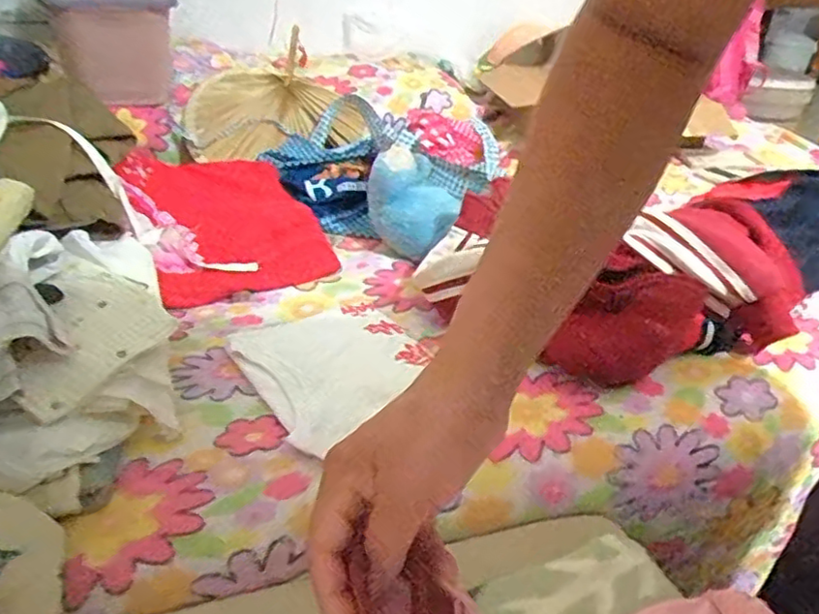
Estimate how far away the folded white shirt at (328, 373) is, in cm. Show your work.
Endpoints: (290, 444), (415, 339)
Real size ≈ 17.1 cm
Apparent size = √((415 − 290)² + (444 − 339)²) = 163 px
Focal length ≈ 660 px
Depth = focal length × real size ÷ apparent size = 660 × 17.1 ÷ 163 = 69.2 cm
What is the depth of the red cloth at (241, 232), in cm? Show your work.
Endpoints: (116, 167), (340, 267)
Real size ≈ 33.8 cm
Apparent size = √((340 − 116)² + (267 − 167)²) = 245 px
Depth = focal length × real size ÷ apparent size = 660 × 33.8 ÷ 245 = 91.1 cm
